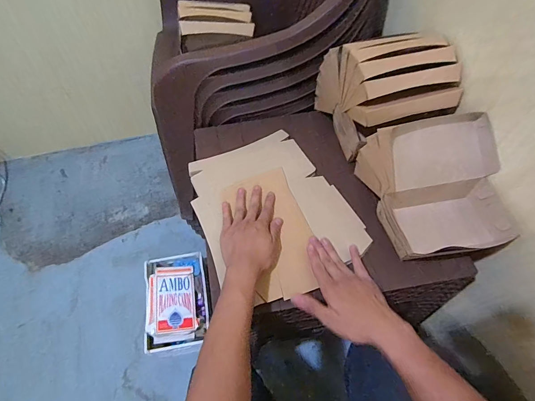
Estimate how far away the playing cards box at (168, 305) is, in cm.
101.3
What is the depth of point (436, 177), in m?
0.48
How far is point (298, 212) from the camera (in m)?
0.60
